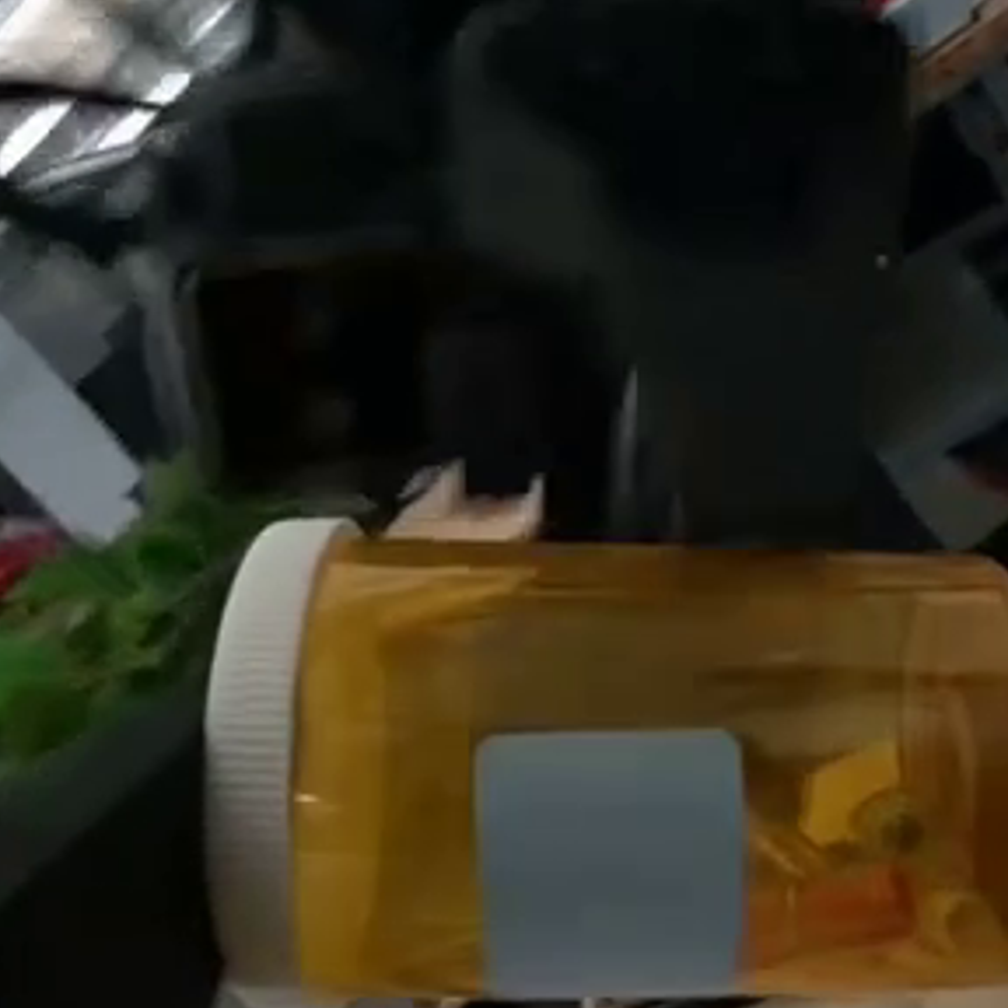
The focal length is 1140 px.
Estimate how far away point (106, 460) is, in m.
5.20
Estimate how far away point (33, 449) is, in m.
5.13
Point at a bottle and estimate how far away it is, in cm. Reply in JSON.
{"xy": [614, 771], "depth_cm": 8.8}
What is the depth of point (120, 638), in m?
0.45
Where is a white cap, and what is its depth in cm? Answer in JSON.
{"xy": [264, 614], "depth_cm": 9.2}
